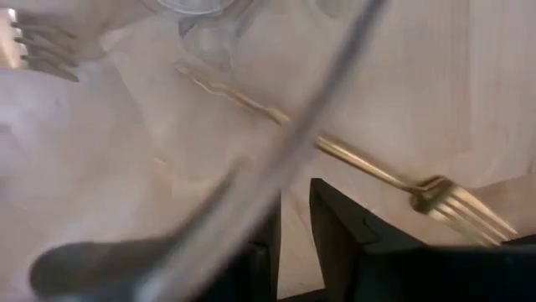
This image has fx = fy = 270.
Horizontal alignment with the gold fork near (378, 175) requires moving which way, left or right? Right.
In the approach direction, what's the distance between the fingertips and the gold fork near (378, 175)? Use inches. Around 1.3 inches.
